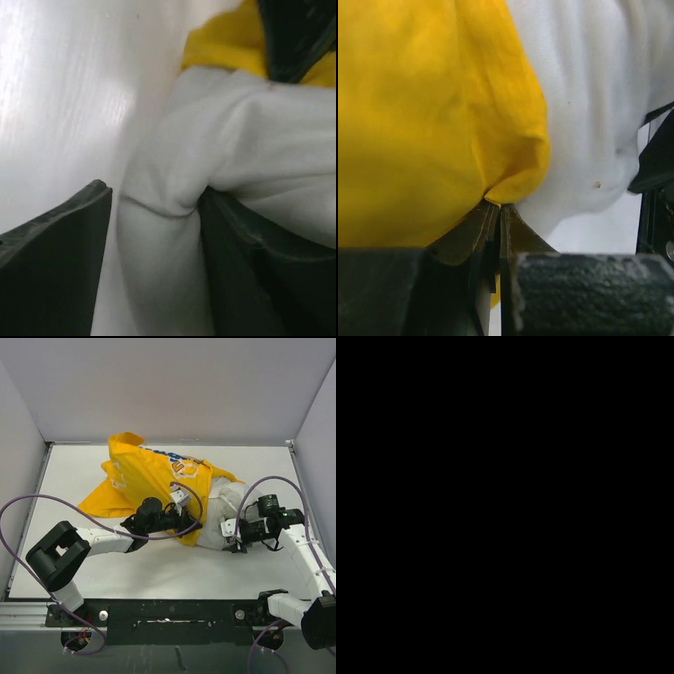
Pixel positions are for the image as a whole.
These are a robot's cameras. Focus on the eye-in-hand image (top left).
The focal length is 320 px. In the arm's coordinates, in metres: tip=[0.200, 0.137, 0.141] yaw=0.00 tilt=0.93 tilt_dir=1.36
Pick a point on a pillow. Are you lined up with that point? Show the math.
Pillow: pixel (290, 143)
Where the gripper would land if lowered straight down: (153, 188)
Error right in the picture ≈ 0.043 m
Error up in the picture ≈ 0.020 m
Picture right, in the arm's axes = (cos(yaw), sin(yaw)) = (cos(0.00), sin(0.00)) = (1.000, 0.000)
Picture up, in the arm's axes = (-sin(yaw), cos(yaw)) = (0.000, 1.000)
Move = error right × picture right + error up × picture up = 0.043 × (1.000, 0.000) + 0.020 × (0.000, 1.000) = (0.043, 0.020) m
Target = tip + move = (0.200, 0.137) + (0.043, 0.020) = (0.243, 0.157) m
Distance to move = √(0.043² + 0.020²) = 0.047 m
Lined up (within 0.02 m)? 0.047 ≥ 0.02, so no
